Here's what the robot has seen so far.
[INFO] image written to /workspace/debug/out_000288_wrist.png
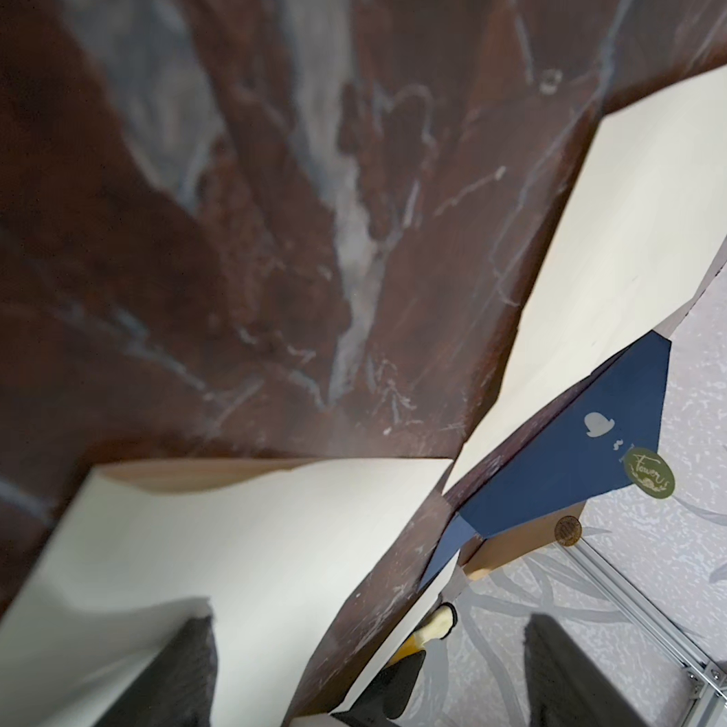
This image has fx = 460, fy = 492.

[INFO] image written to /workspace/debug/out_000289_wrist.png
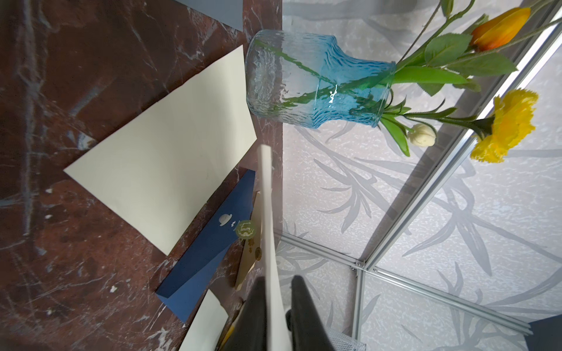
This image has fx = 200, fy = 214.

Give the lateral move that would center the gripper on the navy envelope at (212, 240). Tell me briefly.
Best guess: 9.1 centimeters left.
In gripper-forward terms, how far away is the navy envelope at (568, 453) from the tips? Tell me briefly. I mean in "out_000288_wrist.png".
About 15.7 centimeters.
